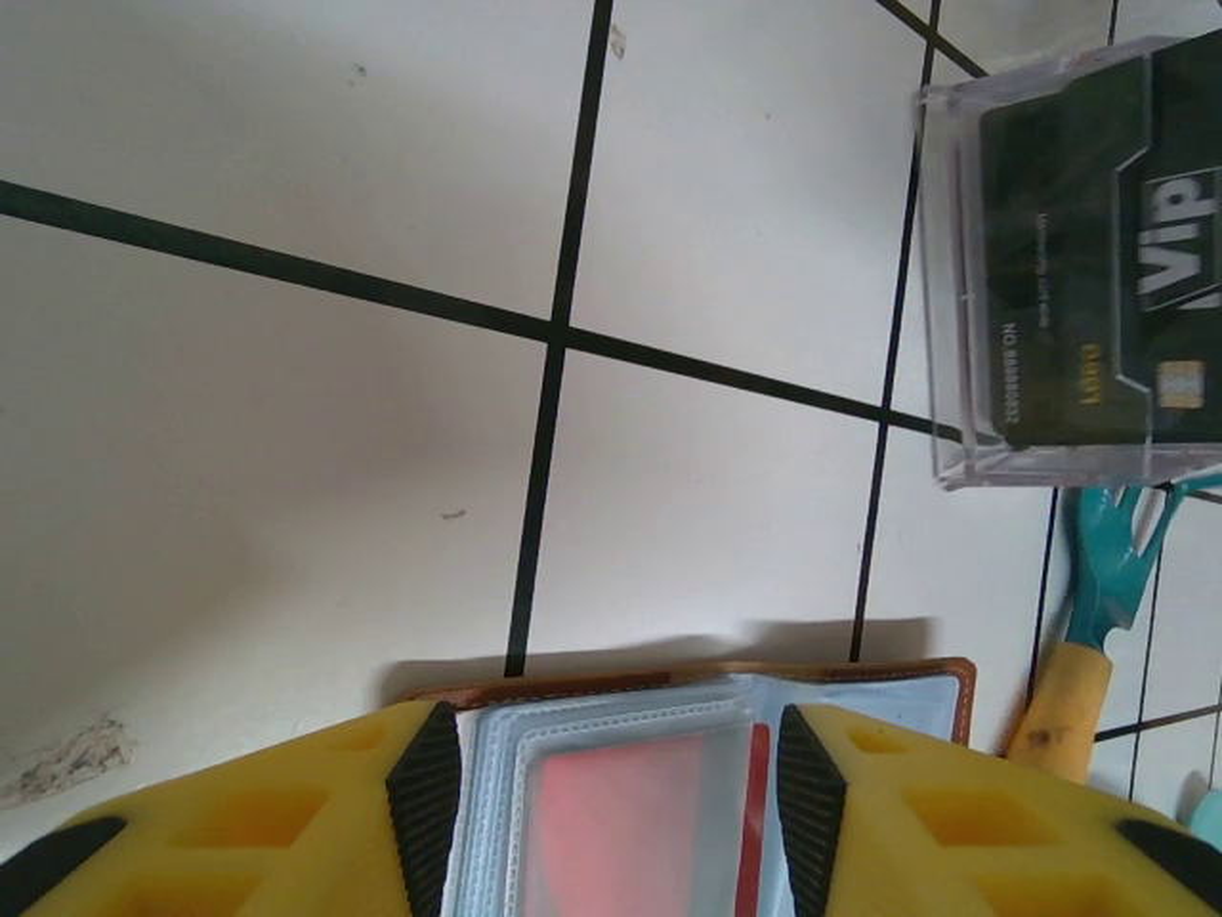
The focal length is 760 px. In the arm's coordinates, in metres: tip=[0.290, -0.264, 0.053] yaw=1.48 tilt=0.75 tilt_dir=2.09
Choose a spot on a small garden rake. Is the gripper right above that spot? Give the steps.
Small garden rake: pixel (1098, 574)
Where the gripper would land: (459, 650)
Gap right in the picture ~ 0.232 m
Gap up in the picture ~ -0.014 m (measured parallel to the ground, though from here the point appears above the landing spot)
Picture right, in the arm's axes = (cos(yaw), sin(yaw)) = (cos(1.48), sin(1.48)) = (0.091, 0.996)
Picture up, in the arm's axes = (-sin(yaw), cos(yaw)) = (-0.996, 0.091)
Move = gap right * picture right + gap up * picture up = 0.232 * (0.091, 0.996) + (-0.014) * (-0.996, 0.091) = (0.035, 0.230) m
Target = tip + move = (0.290, -0.264) + (0.035, 0.230) = (0.325, -0.034) m
Length of the move = sqrt(0.035**2 + 0.230**2) = 0.233 m
Lined up (within 0.02 m)? 0.233 >= 0.02, so no
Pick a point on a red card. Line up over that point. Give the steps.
Red card: pixel (611, 822)
Where the gripper would land: (459, 650)
Gap right in the picture ~ 0.026 m
Gap up in the picture ~ -0.037 m
Picture right, in the arm's axes = (cos(yaw), sin(yaw)) = (cos(1.48), sin(1.48)) = (0.091, 0.996)
Picture up, in the arm's axes = (-sin(yaw), cos(yaw)) = (-0.996, 0.091)
Move = gap right * picture right + gap up * picture up = 0.026 * (0.091, 0.996) + (-0.037) * (-0.996, 0.091) = (0.039, 0.023) m
Target = tip + move = (0.290, -0.264) + (0.039, 0.023) = (0.329, -0.241) m
Length of the move = sqrt(0.039**2 + 0.023**2) = 0.045 m
Lined up already (within 0.02 m)? 0.045 >= 0.02, so no
